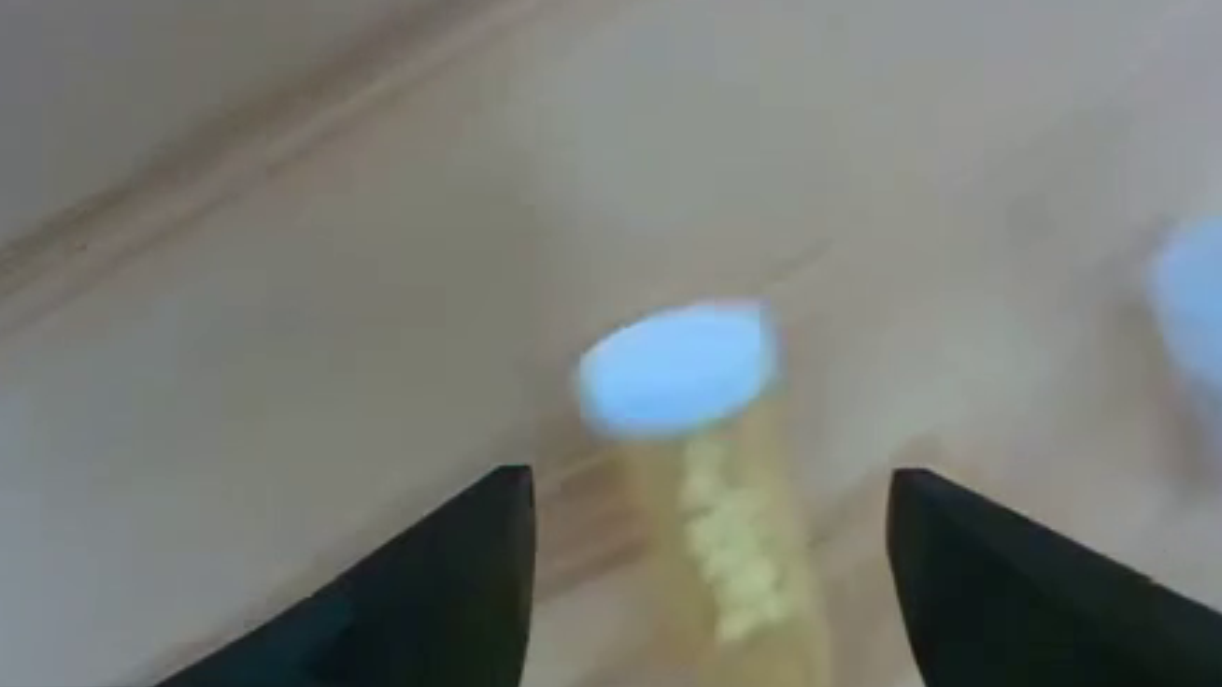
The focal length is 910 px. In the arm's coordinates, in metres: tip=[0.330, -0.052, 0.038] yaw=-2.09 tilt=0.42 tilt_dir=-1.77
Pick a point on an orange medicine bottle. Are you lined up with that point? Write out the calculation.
Orange medicine bottle: at (676, 377)
Going straight down, the gripper lands at: (626, 436)
Offset right in the image ≈ 0.008 m
Offset up in the image ≈ 0.009 m
Image right, in the arm's axes = (cos(yaw), sin(yaw)) = (cos(-2.09), sin(-2.09)) = (-0.496, -0.868)
Image up, in the arm's axes = (-sin(yaw), cos(yaw)) = (0.868, -0.496)
Move = offset right × image right + offset up × image up = 0.008 × (-0.496, -0.868) + 0.009 × (0.868, -0.496) = (0.004, -0.011) m
Target = tip + move = (0.330, -0.052) + (0.004, -0.011) = (0.334, -0.063) m
Length of the move = √(0.004² + (-0.011)²) = 0.012 m
Lined up (within 0.02 m)? 0.012 < 0.02, so yes
